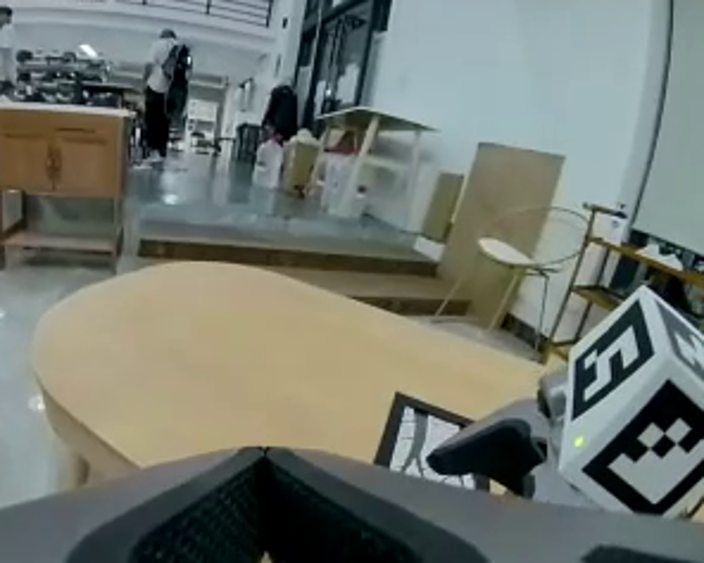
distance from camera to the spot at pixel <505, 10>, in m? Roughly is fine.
2.03
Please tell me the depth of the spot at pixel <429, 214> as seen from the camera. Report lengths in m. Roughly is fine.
2.59
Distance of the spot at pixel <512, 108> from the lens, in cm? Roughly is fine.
209
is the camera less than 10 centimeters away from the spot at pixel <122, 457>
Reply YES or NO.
NO.
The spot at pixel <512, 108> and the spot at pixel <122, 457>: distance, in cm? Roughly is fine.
250
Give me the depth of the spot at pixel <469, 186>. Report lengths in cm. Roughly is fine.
236
